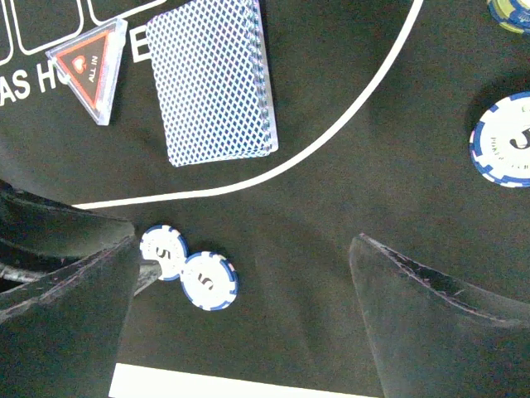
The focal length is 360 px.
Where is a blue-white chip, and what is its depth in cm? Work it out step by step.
Position in the image: (209, 275)
Edge pixels: (202, 252), (216, 309)
Apparent span = √((216 − 202)² + (309 − 252)²) = 59 px
True span ≈ 3.9 cm
Depth = focal length × true span ÷ apparent span = 360 × 3.9 ÷ 59 = 23.8 cm
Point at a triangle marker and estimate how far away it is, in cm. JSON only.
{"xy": [87, 58], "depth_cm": 24.6}
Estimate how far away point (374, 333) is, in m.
0.120
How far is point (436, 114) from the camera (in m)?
0.176
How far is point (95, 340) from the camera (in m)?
0.107
